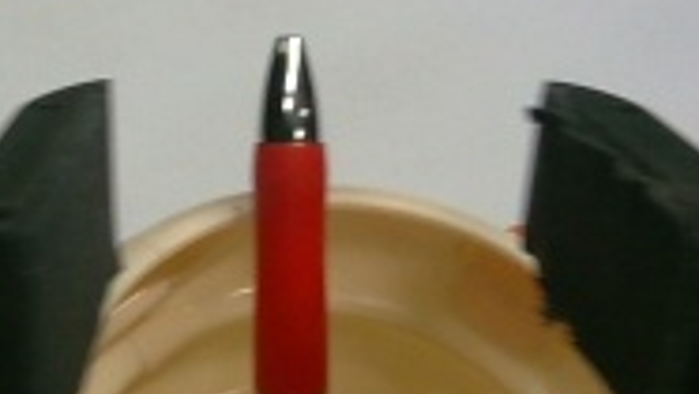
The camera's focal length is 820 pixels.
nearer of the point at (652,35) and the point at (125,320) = point at (125,320)
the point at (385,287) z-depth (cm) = 14.8
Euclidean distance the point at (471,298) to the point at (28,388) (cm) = 8.8
